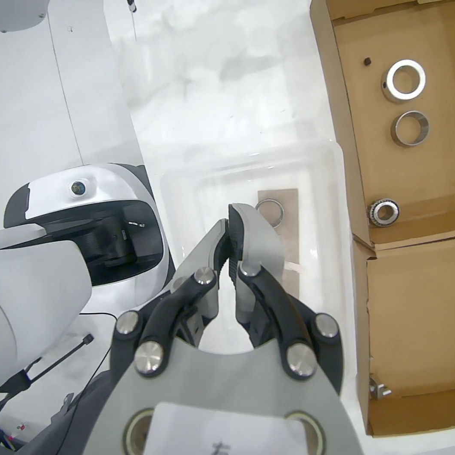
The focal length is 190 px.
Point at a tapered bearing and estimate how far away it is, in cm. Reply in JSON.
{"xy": [384, 213], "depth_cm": 28.6}
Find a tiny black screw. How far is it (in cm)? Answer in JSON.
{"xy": [367, 61], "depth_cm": 25.1}
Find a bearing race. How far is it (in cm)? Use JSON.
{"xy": [412, 128], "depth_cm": 26.2}
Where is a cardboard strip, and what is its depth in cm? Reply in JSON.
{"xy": [291, 259], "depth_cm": 32.4}
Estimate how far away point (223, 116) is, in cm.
29.5
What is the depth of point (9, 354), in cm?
27.5
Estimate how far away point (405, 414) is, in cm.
31.4
